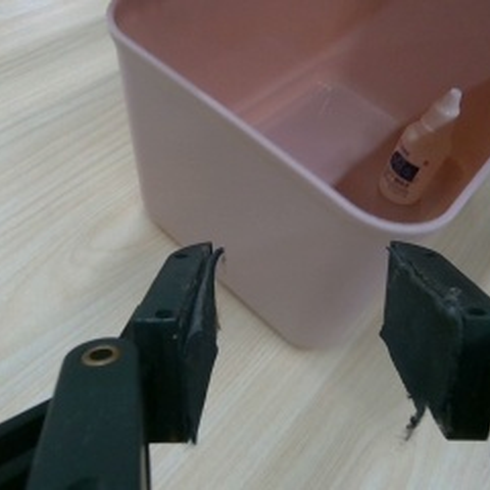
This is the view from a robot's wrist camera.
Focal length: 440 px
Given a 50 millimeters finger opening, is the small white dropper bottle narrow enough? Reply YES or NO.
YES

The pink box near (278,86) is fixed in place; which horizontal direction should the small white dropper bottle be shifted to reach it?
left

